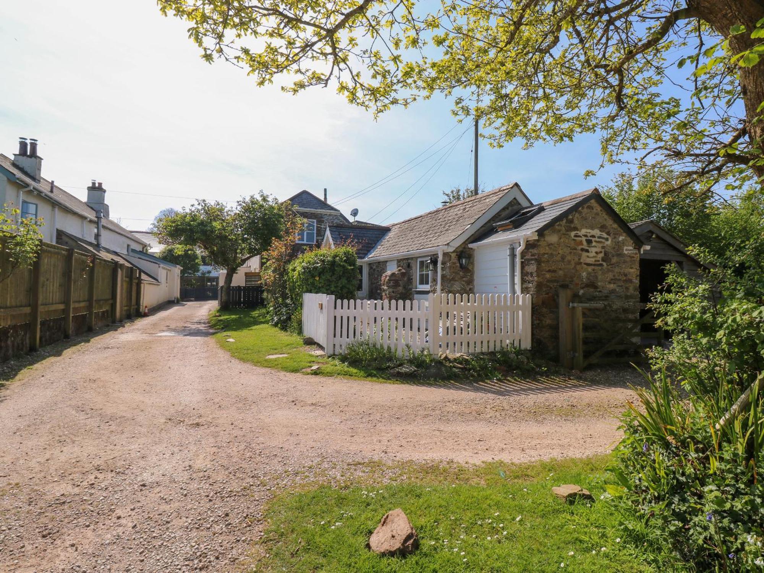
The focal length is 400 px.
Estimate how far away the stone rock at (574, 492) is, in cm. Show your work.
Edges: (552, 492), (589, 491)
Physical size ~ 30.6 cm
Apparent size = sqrt((589 - 552)**2 + (492 - 491)**2) = 37 px
Distance = focal length * physical size / apparent size = 400 * 30.6 / 37 = 330.8 cm
